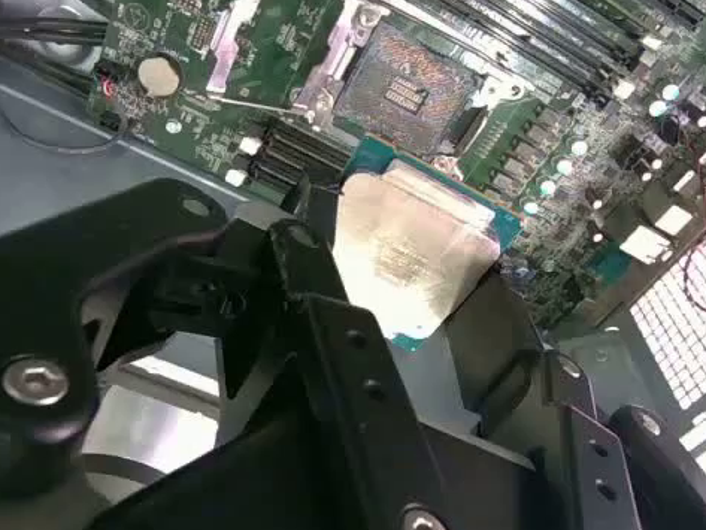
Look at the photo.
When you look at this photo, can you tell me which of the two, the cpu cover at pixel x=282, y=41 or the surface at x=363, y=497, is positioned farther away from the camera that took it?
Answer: cpu cover at pixel x=282, y=41
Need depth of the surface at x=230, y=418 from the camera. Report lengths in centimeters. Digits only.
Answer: 10.0
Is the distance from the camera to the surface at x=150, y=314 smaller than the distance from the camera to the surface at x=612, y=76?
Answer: Yes
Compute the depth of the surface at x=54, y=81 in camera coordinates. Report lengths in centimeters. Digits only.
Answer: 31.9
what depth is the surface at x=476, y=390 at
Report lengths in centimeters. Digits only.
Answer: 13.1
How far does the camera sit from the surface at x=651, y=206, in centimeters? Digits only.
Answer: 31.4
